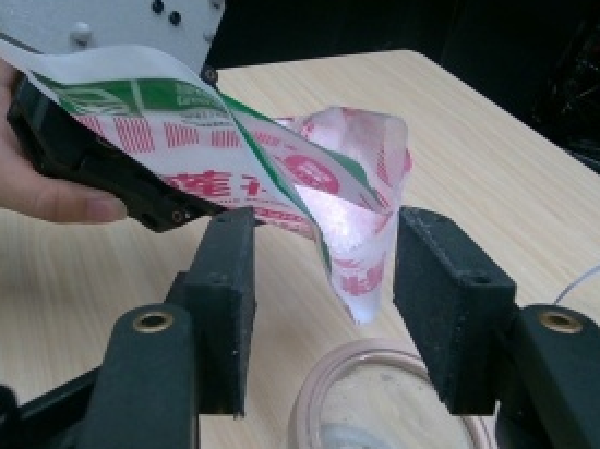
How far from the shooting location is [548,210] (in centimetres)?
45.5

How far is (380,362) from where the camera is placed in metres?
0.201

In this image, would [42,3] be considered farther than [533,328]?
Yes

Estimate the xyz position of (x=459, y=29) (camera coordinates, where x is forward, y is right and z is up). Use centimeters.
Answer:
(149.0, 50.0, 61.5)

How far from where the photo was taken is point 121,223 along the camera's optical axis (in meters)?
0.349

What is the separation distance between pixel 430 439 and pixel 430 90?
48.8 centimetres

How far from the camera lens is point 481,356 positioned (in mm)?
78

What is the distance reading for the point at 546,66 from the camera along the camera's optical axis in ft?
4.781

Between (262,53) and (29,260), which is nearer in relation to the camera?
(29,260)

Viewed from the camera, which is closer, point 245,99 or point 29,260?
point 29,260

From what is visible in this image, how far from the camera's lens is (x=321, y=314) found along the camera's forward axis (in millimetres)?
321

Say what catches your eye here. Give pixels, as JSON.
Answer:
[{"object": "small glass jar", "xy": [391, 417]}]

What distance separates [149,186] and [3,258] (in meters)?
0.170

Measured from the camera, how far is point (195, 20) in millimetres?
171

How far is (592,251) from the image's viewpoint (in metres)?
0.421

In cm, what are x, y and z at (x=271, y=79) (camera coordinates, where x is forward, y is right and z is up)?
(54.8, -3.3, 16.9)

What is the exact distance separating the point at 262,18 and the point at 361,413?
53.51 inches

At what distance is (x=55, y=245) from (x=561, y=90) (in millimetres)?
1860
